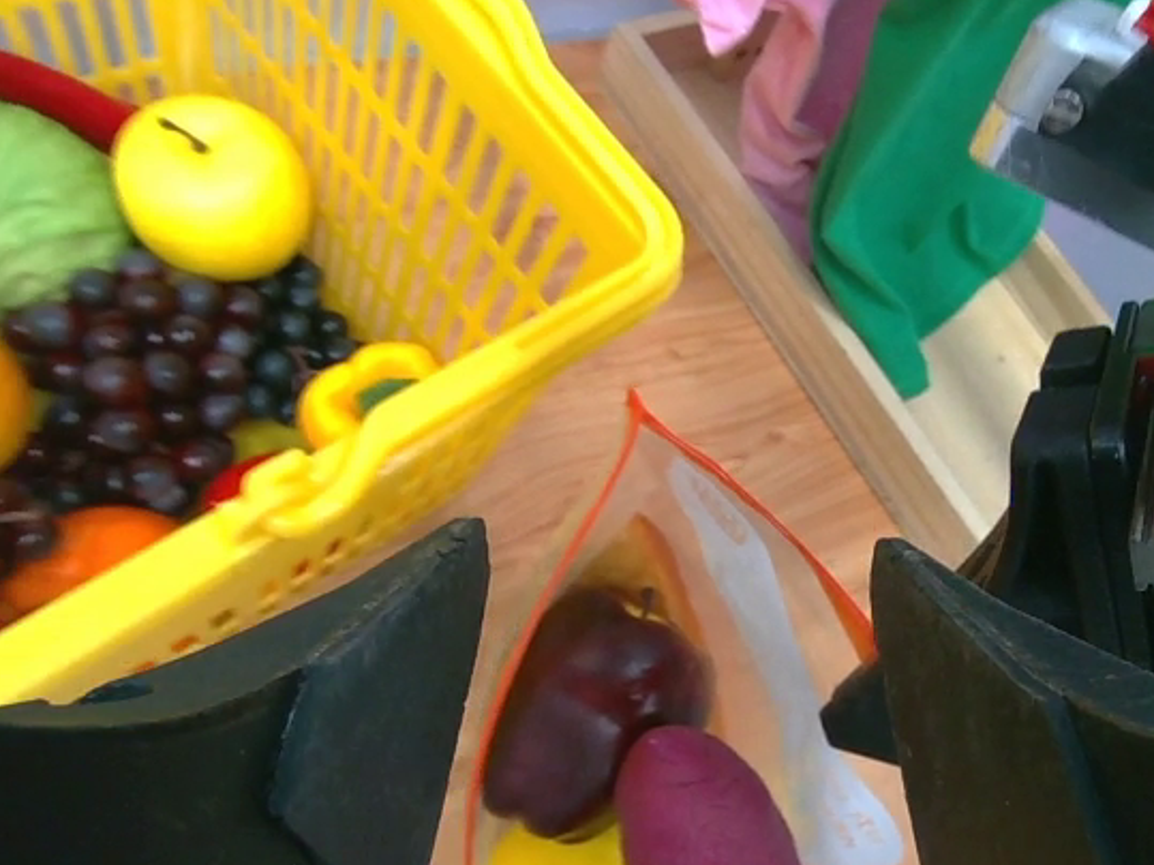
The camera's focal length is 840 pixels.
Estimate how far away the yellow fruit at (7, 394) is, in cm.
34.3
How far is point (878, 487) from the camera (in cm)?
54.8
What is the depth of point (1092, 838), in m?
0.069
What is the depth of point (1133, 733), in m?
0.065
